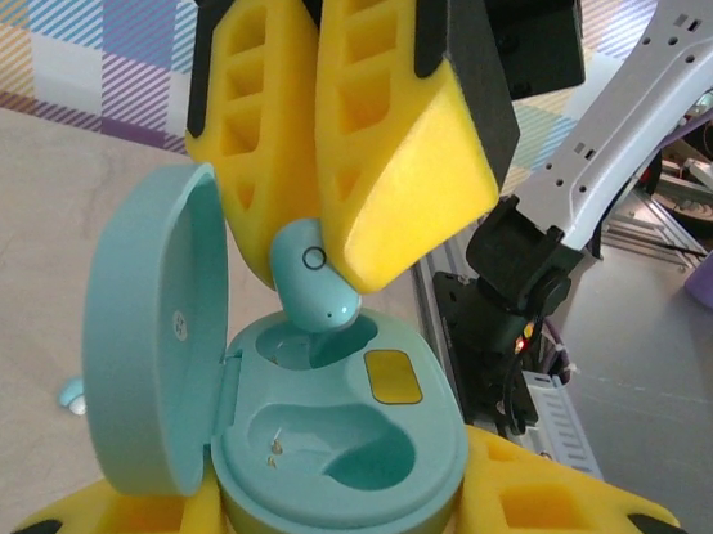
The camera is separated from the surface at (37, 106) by 67.9cm.
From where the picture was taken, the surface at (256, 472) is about 6.7cm away.
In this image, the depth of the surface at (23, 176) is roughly 51.0cm.
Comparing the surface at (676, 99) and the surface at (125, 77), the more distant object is the surface at (125, 77).
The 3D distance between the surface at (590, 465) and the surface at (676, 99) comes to 29.9cm.
